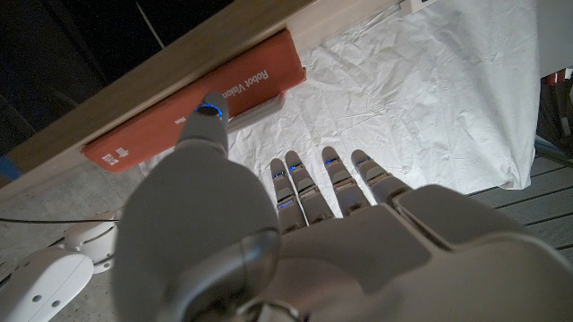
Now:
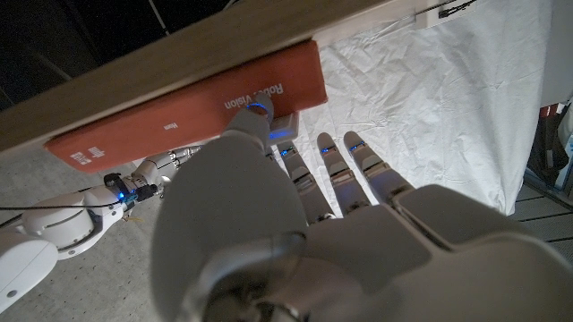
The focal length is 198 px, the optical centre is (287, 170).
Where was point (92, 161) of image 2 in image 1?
[119, 161]
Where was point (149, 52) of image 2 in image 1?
[158, 58]
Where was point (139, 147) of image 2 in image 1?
[156, 142]
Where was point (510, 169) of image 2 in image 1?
[519, 140]
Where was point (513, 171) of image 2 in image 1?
[522, 142]
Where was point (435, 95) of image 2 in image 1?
[430, 76]
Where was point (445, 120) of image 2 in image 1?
[444, 99]
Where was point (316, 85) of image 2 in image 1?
[294, 66]
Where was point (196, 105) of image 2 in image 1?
[198, 99]
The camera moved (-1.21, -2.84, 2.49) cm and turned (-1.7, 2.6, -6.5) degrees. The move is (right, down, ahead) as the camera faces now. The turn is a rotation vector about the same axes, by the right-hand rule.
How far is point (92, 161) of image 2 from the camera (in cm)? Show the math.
Same point in image 1: (119, 161)
Lens distortion: small
With the camera's turn undone = (119, 161) rotated by (1.7, -2.6, 6.5) degrees = (105, 134)
Parallax in y = 134 - 161 = -27 px
Pixels from centre = 134 - 170 = -36 px
Depth = (focal length · move down - pixels from centre · move ahead) / parallax = (198 · (-2.84) - (-36) · 2.49) / (-27) = (-562.32 - (-89.64)) / (-27) = -472.68 / (-27) = 17.5 cm
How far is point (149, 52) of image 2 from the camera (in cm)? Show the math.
Same point in image 1: (158, 58)
Lens distortion: small, but non-square pixels can throw off triangulation
Depth by eye ≈ 12.0 cm
